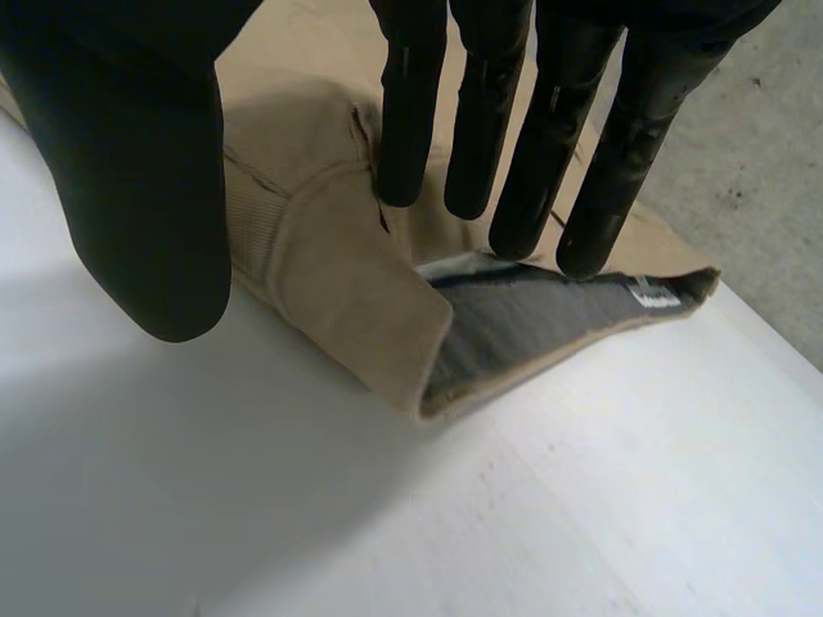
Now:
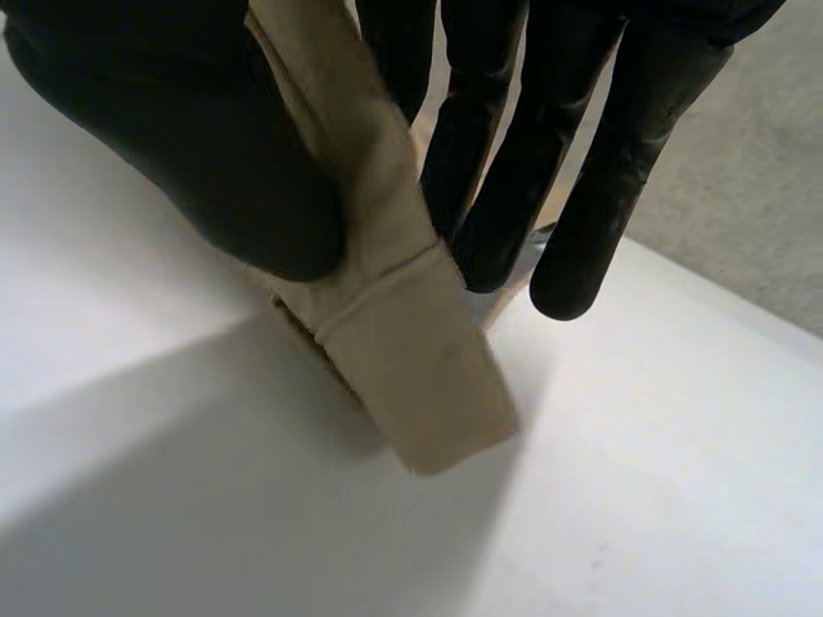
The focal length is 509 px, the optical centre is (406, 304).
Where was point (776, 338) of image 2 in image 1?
[819, 399]
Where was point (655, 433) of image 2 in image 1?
[645, 405]
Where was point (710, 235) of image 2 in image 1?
[793, 288]
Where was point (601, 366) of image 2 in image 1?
[622, 346]
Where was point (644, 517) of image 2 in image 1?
[606, 444]
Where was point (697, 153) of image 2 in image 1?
[806, 203]
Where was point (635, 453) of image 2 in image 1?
[621, 408]
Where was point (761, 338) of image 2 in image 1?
[802, 392]
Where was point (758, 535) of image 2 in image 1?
[697, 497]
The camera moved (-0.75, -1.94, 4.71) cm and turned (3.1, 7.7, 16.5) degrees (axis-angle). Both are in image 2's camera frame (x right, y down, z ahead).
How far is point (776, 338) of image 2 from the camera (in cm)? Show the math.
Match in image 1: (819, 399)
Lens distortion: small
Corrected for the turn = (819, 399) rotated by (-3.1, -7.7, -16.5) degrees = (731, 315)
Disparity in x = 731 − 776 = -45 px
Pixels from centre = 731 − 406 = 325 px
Depth = (focal length × move right − pixels from centre × move ahead) ÷ disparity = (509 × (-0.75) − 325 × 4.71) ÷ (-45) = (-381.75 − 1530.75) ÷ (-45) = -1912.5 ÷ (-45) = 42.5 cm
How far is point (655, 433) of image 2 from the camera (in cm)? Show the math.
Match in image 1: (645, 405)
Lens distortion: small
Corrected for the turn = (645, 405) rotated by (-3.1, -7.7, -16.5) degrees = (590, 368)
Disparity in x = 590 − 655 = -65 px
Pixels from centre = 590 − 406 = 184 px
Depth = (focal length × move right − pixels from centre × move ahead) ÷ disparity = (509 × (-0.75) − 184 × 4.71) ÷ (-65) = (-381.75 − 866.64) ÷ (-65) = -1248.39 ÷ (-65) = 19.2 cm
